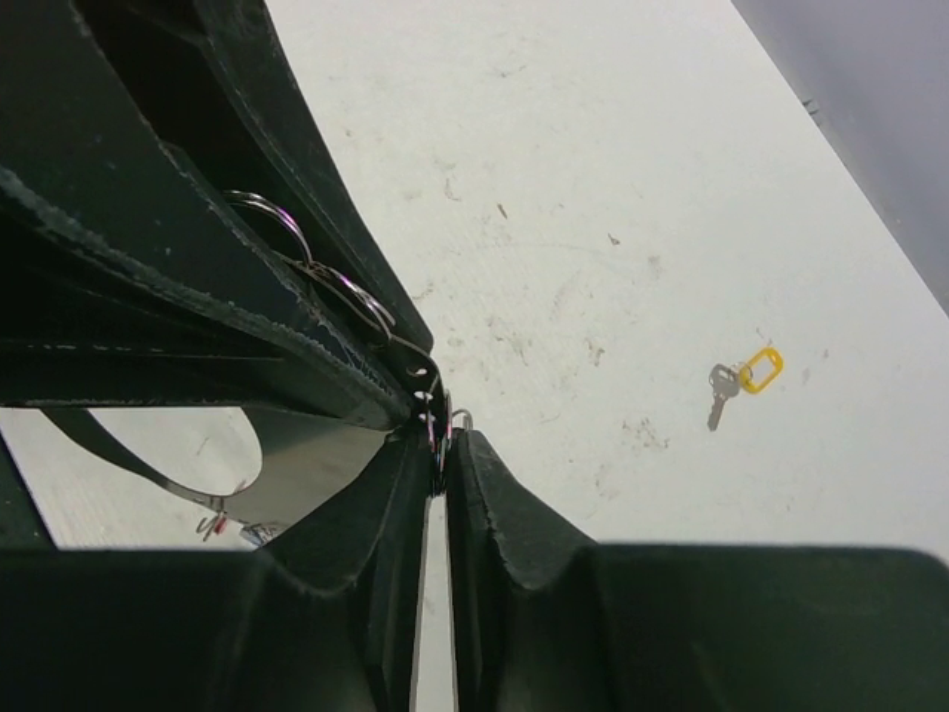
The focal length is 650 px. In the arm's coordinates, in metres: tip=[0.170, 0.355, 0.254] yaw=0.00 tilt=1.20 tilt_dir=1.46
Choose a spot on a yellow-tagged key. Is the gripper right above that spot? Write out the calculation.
Yellow-tagged key: pixel (768, 352)
Where the gripper would land: (323, 511)
Offset right in the image ≈ 0.344 m
Offset up in the image ≈ 0.132 m
Image right, in the arm's axes = (cos(yaw), sin(yaw)) = (cos(0.00), sin(0.00)) = (1.000, 0.000)
Image up, in the arm's axes = (-sin(yaw), cos(yaw)) = (0.000, 1.000)
Move = offset right × image right + offset up × image up = 0.344 × (1.000, 0.000) + 0.132 × (0.000, 1.000) = (0.344, 0.132) m
Goal = tip + move = (0.170, 0.355) + (0.344, 0.132) = (0.514, 0.487) m
Distance to move = √(0.344² + 0.132²) = 0.368 m
Lined up (within 0.02 m)? 0.368 ≥ 0.02, so no
